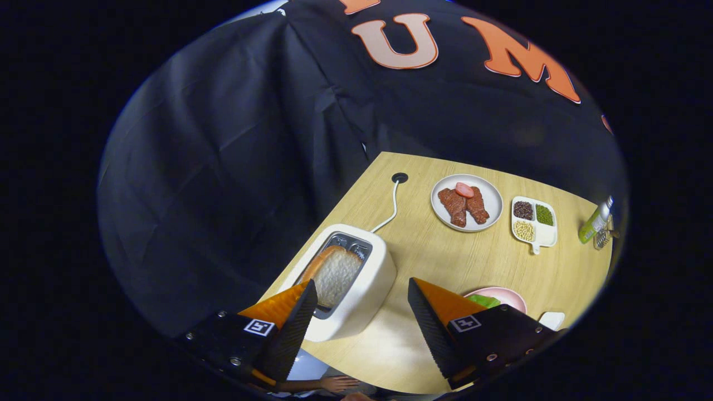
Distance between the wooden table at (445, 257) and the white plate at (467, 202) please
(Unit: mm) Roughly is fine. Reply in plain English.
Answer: Around 176 millimetres.
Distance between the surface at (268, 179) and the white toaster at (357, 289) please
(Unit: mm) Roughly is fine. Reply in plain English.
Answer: Around 666 millimetres.
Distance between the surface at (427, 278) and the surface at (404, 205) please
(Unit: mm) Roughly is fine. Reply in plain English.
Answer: Around 245 millimetres.
